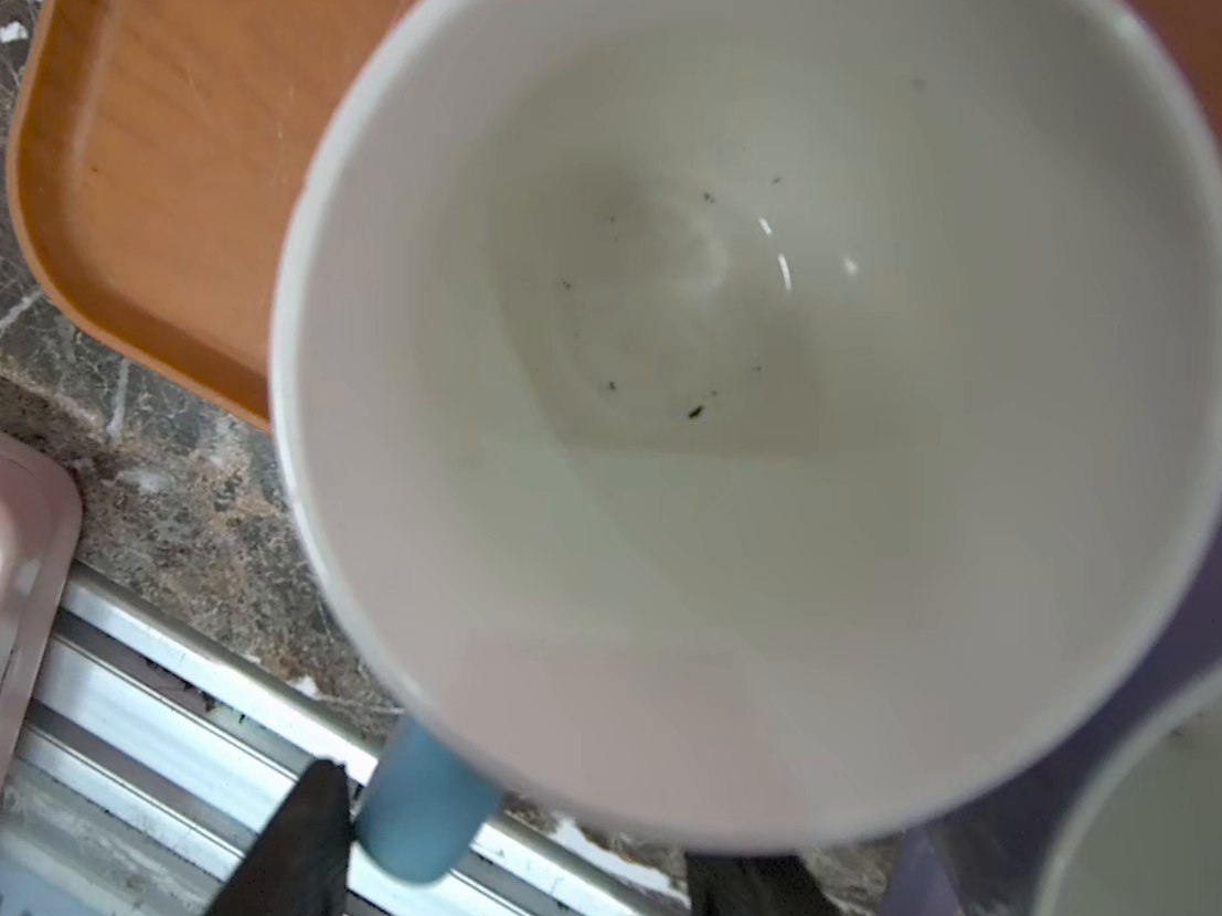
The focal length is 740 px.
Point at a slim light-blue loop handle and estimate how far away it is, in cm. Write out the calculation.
Pixel: (420, 817)
Opposite edges: (374, 771), (469, 851)
Size in the image = √((469 − 374)² + (851 − 771)²) = 124 px
Real size ≈ 1.5 cm
Distance = focal length × real size ÷ size in the image = 740 × 1.5 ÷ 124 = 9.0 cm
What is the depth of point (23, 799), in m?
0.217
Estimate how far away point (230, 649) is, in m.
0.203
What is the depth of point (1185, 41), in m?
0.143
